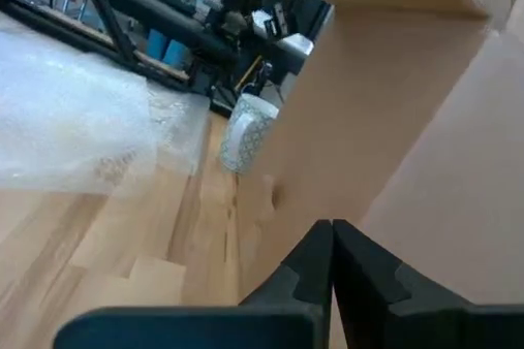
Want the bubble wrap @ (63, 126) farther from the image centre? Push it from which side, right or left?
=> right
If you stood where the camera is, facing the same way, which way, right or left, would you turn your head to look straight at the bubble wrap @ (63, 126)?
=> left
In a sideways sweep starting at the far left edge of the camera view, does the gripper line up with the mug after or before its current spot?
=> before
